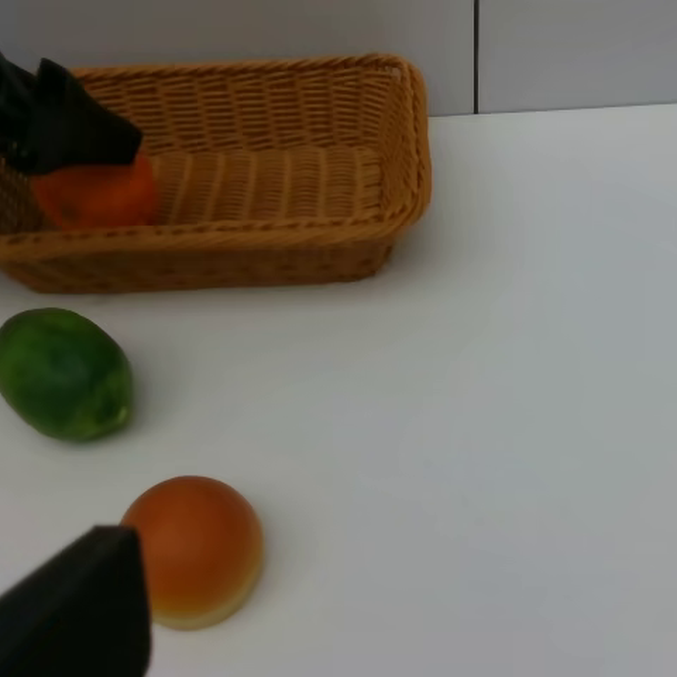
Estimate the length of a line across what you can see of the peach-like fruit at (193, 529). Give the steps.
Physical size ≈ 6.9 cm
Edges: (176, 477), (223, 620)
Size in the image = √((223 − 176)² + (620 − 477)²) = 151 px
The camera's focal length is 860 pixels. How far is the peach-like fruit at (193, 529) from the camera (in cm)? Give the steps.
Depth = focal length × physical size ÷ size in the image = 860 × 6.9 ÷ 151 = 39.3 cm
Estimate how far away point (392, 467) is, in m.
0.46
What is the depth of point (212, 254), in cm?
51.0
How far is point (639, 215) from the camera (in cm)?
59.4
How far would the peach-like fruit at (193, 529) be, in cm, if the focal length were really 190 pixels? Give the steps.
Depth = focal length × physical size ÷ size in the image = 190 × 6.9 ÷ 151 = 8.7 cm
